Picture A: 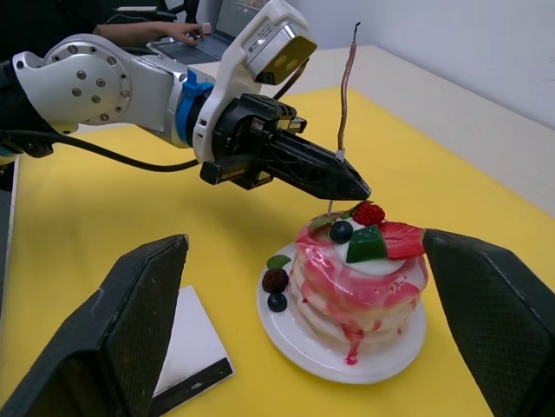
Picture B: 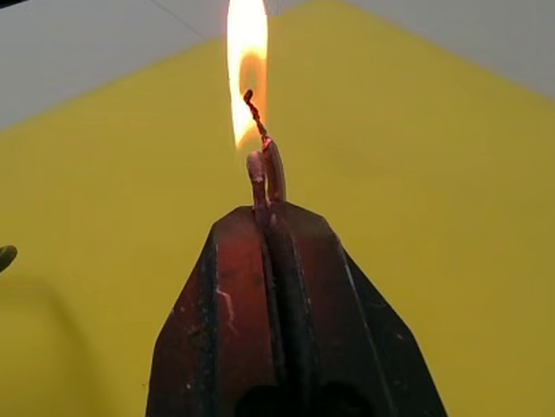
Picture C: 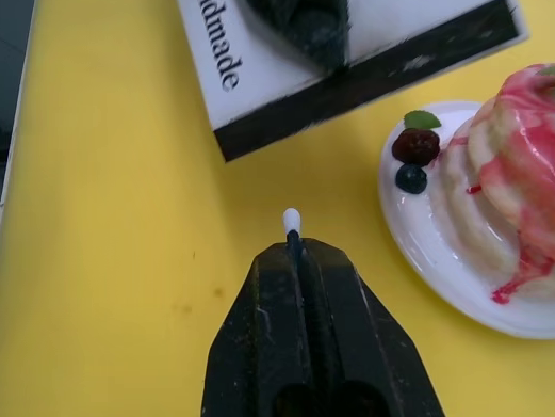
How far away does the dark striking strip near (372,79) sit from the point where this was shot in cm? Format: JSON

{"estimate_cm": 10.9}

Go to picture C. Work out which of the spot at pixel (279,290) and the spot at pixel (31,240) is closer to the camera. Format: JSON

{"estimate": "spot at pixel (279,290)"}

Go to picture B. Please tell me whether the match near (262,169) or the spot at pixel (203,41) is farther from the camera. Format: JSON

{"estimate": "spot at pixel (203,41)"}

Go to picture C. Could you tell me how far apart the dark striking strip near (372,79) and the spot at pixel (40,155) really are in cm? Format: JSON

{"estimate_cm": 13.7}

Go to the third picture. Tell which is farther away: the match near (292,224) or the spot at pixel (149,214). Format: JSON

{"estimate": "spot at pixel (149,214)"}

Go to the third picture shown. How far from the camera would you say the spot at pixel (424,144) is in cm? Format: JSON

{"estimate_cm": 18.8}

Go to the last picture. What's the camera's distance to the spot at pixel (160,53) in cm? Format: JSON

{"estimate_cm": 20.5}

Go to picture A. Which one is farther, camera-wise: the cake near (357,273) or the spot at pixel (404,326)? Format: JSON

{"estimate": "spot at pixel (404,326)"}

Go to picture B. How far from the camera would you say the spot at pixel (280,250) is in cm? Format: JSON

{"estimate_cm": 7.9}

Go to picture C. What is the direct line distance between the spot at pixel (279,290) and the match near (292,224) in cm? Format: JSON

{"estimate_cm": 3.7}

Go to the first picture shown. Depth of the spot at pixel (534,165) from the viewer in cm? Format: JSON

{"estimate_cm": 47.5}

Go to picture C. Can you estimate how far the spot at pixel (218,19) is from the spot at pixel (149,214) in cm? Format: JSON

{"estimate_cm": 7.9}

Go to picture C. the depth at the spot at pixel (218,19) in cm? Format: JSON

{"estimate_cm": 12.8}

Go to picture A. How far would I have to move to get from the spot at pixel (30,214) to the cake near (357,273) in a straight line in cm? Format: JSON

{"estimate_cm": 29.9}

